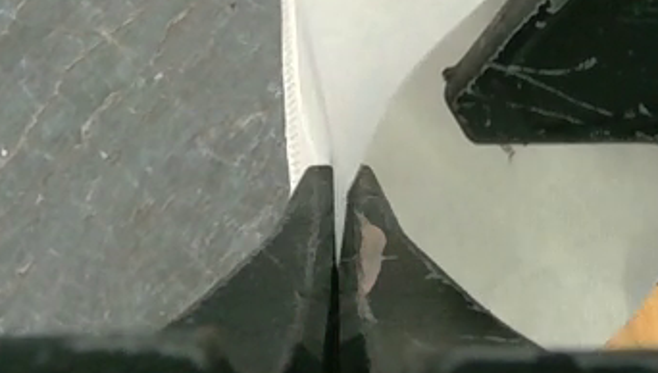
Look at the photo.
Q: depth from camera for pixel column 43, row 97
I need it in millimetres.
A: 544 mm
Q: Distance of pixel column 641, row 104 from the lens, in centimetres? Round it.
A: 11 cm
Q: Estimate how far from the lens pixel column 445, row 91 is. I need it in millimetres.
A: 127 mm
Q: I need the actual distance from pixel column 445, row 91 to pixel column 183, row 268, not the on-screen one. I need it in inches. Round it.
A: 15 in
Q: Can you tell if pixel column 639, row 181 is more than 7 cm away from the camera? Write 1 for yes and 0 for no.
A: 1
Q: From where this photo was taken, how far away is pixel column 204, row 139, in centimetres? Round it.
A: 49 cm
